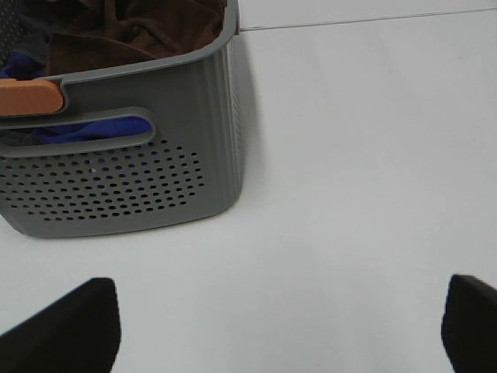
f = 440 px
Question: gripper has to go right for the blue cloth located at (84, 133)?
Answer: Nope.

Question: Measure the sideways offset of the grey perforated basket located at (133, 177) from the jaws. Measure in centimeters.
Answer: Left 12.1 cm.

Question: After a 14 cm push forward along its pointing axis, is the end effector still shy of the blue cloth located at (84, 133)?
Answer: Yep.

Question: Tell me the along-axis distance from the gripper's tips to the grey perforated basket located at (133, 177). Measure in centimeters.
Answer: ~25.3 cm.

